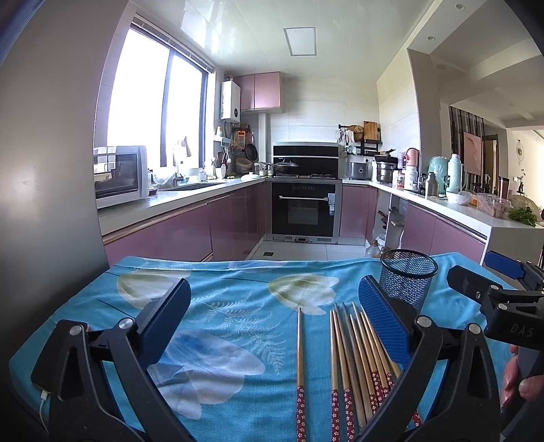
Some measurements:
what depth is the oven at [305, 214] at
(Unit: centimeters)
about 248.7 cm
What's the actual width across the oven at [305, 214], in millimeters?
about 809 mm
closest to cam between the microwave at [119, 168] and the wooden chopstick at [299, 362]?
the wooden chopstick
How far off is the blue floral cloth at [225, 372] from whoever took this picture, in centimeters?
about 18.6 cm
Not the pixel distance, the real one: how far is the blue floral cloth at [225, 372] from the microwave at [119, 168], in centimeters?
about 86.0 cm
